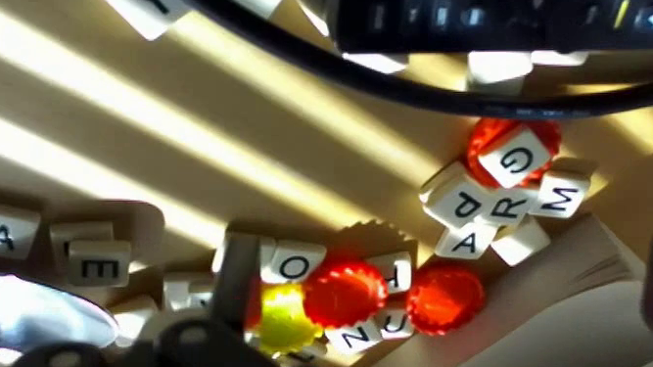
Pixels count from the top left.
Report the depth value at pixel [114, 39].
a) 15.4 inches b) 7.6 inches
Answer: b
For this image, determine the depth of pixel [192, 286].
a) 16.8 inches b) 9.8 inches
Answer: b
Checking: how far is pixel [153, 278] from my camera right now?
a) 9.9 inches b) 26.5 inches c) 16.2 inches
Answer: a
Depth of pixel [613, 211] from the viewer?
a) 15.6 inches b) 10.9 inches
Answer: b
What's the spatial distance between pixel [114, 39] and pixel [613, 211]?
a) 15.9 inches b) 7.7 inches
Answer: b
5 inches — is pixel [292, 244] closer than that to the camera?
a) Yes b) No
Answer: b
